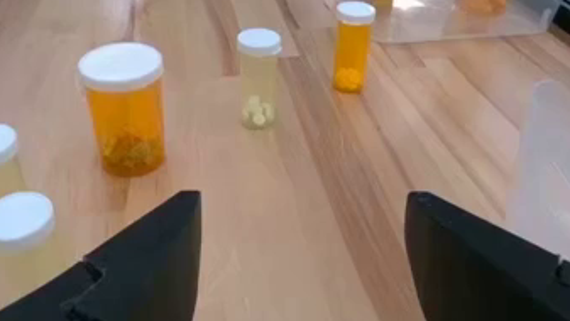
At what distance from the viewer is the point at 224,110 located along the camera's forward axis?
0.384 m

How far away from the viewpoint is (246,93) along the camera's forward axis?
0.358 meters

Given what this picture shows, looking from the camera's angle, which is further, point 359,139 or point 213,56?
point 213,56

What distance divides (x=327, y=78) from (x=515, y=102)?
0.456 ft

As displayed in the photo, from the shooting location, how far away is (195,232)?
9.5 centimetres

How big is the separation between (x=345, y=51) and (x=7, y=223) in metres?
0.261

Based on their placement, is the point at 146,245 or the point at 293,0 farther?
the point at 293,0

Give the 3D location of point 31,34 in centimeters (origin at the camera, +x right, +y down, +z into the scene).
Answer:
(-22.5, -11.2, 46.7)

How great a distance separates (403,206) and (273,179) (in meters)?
0.076

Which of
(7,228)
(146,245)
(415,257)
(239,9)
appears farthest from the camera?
(239,9)

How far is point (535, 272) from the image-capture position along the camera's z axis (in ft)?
0.242

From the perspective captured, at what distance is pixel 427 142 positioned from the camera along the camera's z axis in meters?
0.365

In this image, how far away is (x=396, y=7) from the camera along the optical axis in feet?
1.503

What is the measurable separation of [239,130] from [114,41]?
17.5 cm

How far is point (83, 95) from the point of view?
39.3cm

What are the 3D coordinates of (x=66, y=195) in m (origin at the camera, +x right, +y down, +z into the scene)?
(-0.125, 0.020, 0.310)

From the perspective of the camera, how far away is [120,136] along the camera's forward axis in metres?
0.306

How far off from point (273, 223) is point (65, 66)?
238 mm

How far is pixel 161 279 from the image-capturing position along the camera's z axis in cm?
7.5

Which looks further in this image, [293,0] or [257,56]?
[293,0]

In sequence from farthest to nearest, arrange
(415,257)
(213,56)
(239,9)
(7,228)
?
(239,9) > (213,56) > (7,228) > (415,257)

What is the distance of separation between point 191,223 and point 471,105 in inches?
13.75

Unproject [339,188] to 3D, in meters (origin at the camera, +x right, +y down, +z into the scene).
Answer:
(0.031, 0.016, 0.325)
